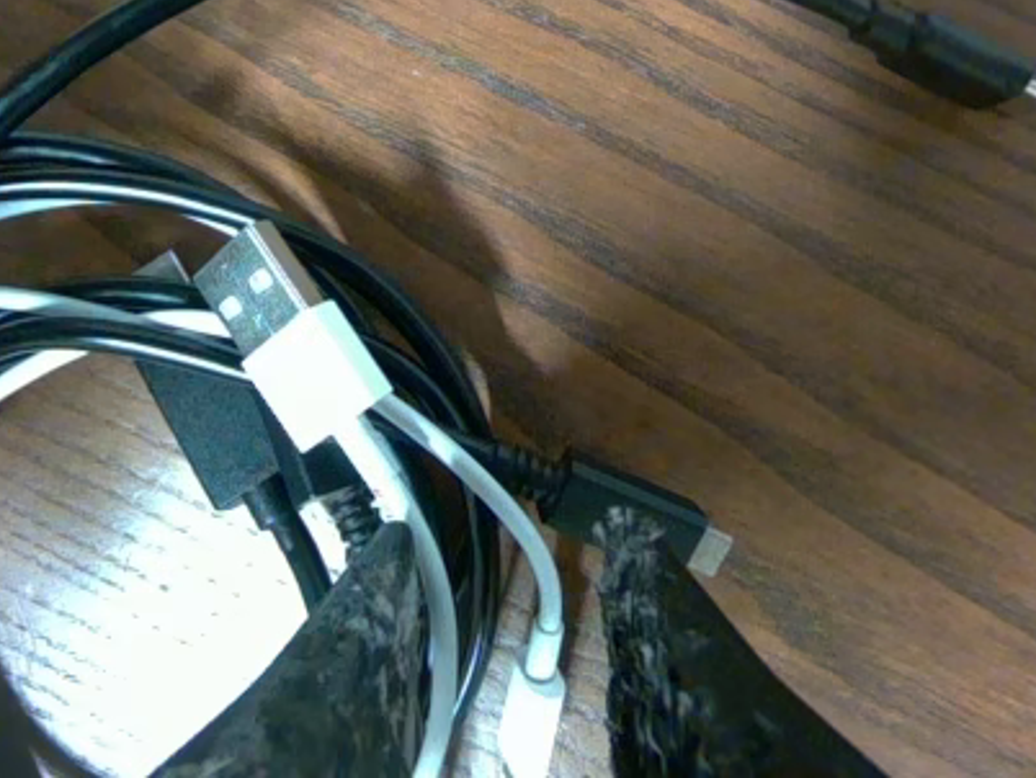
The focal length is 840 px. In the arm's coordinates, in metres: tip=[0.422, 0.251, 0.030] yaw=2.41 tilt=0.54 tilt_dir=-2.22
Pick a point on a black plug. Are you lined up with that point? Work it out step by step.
Black plug: pixel (923, 45)
Where the gripper would land: (504, 567)
Error right in the image ≈ 0.064 m
Error up in the image ≈ 0.079 m
Image right, in the arm's axes = (cos(yaw), sin(yaw)) = (cos(2.41), sin(2.41)) = (-0.744, 0.668)
Image up, in the arm's axes = (-sin(yaw), cos(yaw)) = (-0.668, -0.744)
Move = error right · image right + error up · image up = 0.064 · (-0.744, 0.668) + 0.079 · (-0.668, -0.744) = (-0.100, -0.016) m
Goal = tip + move = (0.422, 0.251) + (-0.100, -0.016) = (0.322, 0.235) m
Distance to move = √((-0.100)² + (-0.016)²) = 0.101 m
Lined up (within 0.02 m)? 0.101 ≥ 0.02, so no
